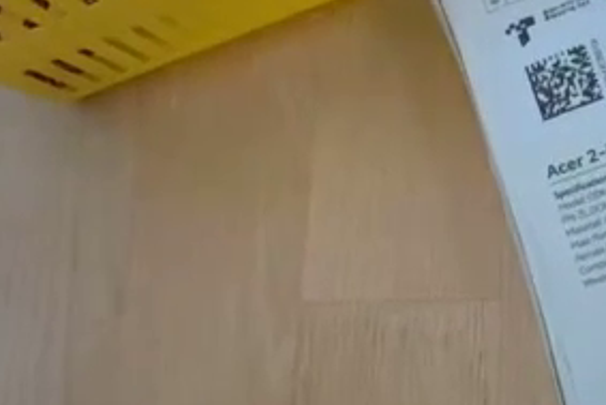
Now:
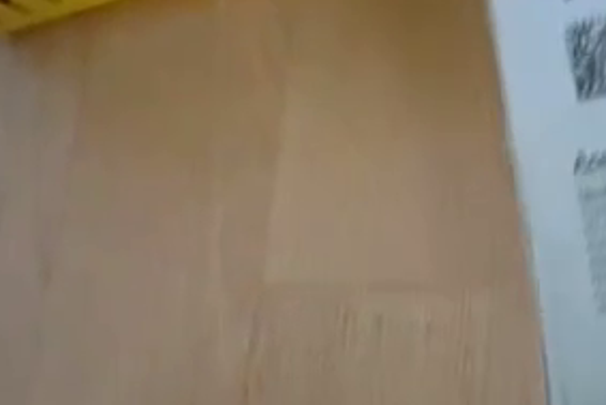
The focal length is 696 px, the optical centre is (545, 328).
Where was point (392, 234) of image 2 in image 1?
[412, 255]
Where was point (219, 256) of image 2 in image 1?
[264, 281]
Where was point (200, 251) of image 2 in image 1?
[248, 278]
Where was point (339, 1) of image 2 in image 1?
[358, 53]
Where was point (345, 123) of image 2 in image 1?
[368, 159]
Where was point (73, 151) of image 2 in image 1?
[137, 195]
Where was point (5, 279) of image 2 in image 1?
[84, 309]
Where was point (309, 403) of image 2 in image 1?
out of view
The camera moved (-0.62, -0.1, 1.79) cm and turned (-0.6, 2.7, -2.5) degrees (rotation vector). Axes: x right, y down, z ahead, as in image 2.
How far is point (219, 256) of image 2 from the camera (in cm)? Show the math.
Same point in image 1: (264, 281)
Lens distortion: small
With the camera's turn undone = (264, 281) rotated by (0.6, -2.7, 2.5) degrees = (227, 259)
Parallax in x = 227 - 219 = 8 px, too small to triangulate
Depth: about 13.9 cm
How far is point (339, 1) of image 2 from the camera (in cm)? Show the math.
Same point in image 1: (358, 53)
Lens distortion: small
With the camera's turn undone = (358, 53) rotated by (0.6, -2.7, 2.5) degrees = (334, 32)
Parallax in y = 32 - 1 = 31 px
Pixels from centre = 32 - 328 = -296 px
Depth = (focal length * move down - pixels from centre * move ahead) / parallax = (696 * (-0.1) - (-296) * 1.79) / 31 = (-69.6 - (-529.84)) / 31 = 460.24 / 31 = 14.8 cm
